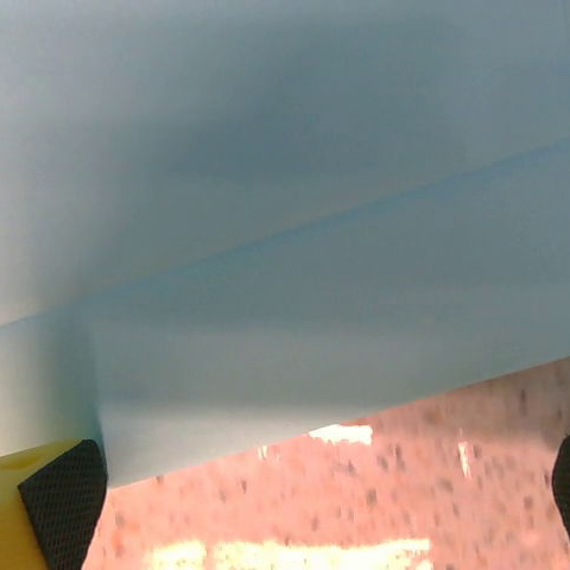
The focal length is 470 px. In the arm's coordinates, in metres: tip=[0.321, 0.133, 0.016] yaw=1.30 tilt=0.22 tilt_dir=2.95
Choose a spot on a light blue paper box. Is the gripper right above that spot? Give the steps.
Light blue paper box: at (242, 225)
Where the gripper would land: (329, 442)
Error right in the image ~ -0.016 m
Error up in the image ~ 0.047 m
Image right, in the arm's axes = (cos(yaw), sin(yaw)) = (cos(1.30), sin(1.30)) = (0.267, 0.964)
Image up, in the arm's axes = (-sin(yaw), cos(yaw)) = (-0.964, 0.267)
Move = error right * image right + error up * image up = -0.016 * (0.267, 0.964) + 0.047 * (-0.964, 0.267) = (-0.050, -0.003) m
Target = tip + move = (0.321, 0.133) + (-0.050, -0.003) = (0.271, 0.130) m
Distance to move = sqrt((-0.050)**2 + (-0.003)**2) = 0.050 m
Lined up (within 0.02 m)? 0.050 >= 0.02, so no
